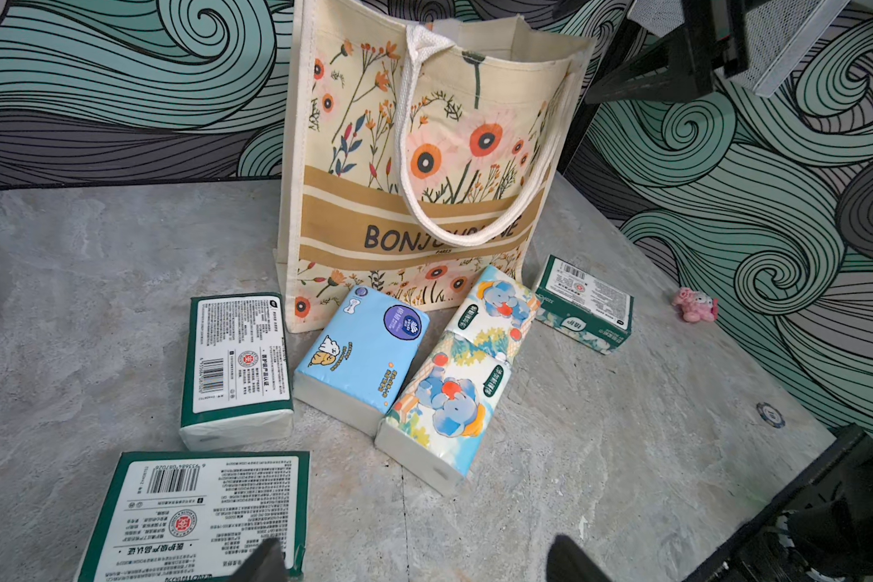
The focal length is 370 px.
Operator: The green-and-white pack at 191,509 closer than 320 millimetres to the fingertips?
A) Yes
B) No
Robot: A
Operator: Operator question: is the light blue pack at 351,372 on the right of the gripper?
A) Yes
B) No
Robot: B
Operator: How far forward, along the gripper's axis, is the light blue pack at 351,372 from the tips of the jaws?
A) 407 millimetres
B) 252 millimetres
Robot: B
